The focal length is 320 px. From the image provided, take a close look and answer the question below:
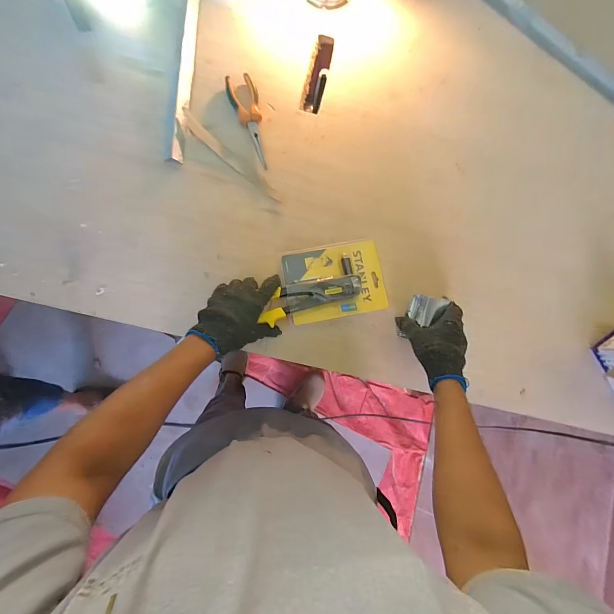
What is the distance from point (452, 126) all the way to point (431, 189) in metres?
0.134

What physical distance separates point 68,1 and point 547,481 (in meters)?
2.045

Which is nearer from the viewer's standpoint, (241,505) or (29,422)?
(241,505)

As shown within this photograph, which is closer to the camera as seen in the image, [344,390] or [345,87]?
[345,87]

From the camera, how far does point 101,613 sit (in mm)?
178

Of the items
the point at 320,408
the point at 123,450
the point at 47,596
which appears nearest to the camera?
the point at 47,596

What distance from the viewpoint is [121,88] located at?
0.583m

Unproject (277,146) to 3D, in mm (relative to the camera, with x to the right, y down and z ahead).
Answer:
(-57, -310, 599)

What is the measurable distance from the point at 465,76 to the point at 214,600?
2.821 ft

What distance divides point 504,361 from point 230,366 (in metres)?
0.881

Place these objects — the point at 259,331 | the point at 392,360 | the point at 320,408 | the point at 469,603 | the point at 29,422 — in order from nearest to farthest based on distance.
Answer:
the point at 469,603 < the point at 259,331 < the point at 392,360 < the point at 29,422 < the point at 320,408

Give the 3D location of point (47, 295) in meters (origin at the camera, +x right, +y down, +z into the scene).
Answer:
(-0.440, -0.021, 0.527)

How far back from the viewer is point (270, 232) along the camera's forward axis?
59.8 cm

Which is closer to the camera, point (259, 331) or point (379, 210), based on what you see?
point (259, 331)

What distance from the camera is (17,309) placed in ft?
3.947

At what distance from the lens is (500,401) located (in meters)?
0.623

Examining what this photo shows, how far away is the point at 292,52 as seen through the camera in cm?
63.4

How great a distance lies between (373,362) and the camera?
60.4 cm

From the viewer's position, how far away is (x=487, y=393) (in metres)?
0.630

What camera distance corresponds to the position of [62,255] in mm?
529

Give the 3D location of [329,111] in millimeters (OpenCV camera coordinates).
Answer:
(45, -397, 631)

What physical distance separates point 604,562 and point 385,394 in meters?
1.047

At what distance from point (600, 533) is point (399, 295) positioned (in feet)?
5.094
